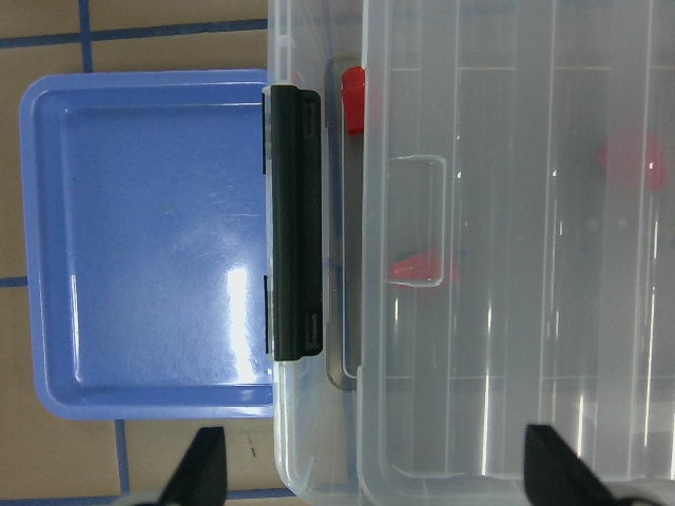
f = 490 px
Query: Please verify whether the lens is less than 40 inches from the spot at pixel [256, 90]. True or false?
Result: True
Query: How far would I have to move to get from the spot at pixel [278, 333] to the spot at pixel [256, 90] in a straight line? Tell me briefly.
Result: Best guess: 10 inches.
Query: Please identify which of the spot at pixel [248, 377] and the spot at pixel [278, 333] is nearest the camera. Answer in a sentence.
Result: That would be the spot at pixel [278, 333].
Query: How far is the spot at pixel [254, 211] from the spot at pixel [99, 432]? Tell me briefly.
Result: About 11 inches apart.
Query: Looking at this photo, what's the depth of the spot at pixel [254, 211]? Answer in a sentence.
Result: The camera is 19 inches from the spot at pixel [254, 211].
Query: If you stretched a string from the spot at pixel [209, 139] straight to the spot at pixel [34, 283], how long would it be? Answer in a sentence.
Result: My estimate is 9 inches.
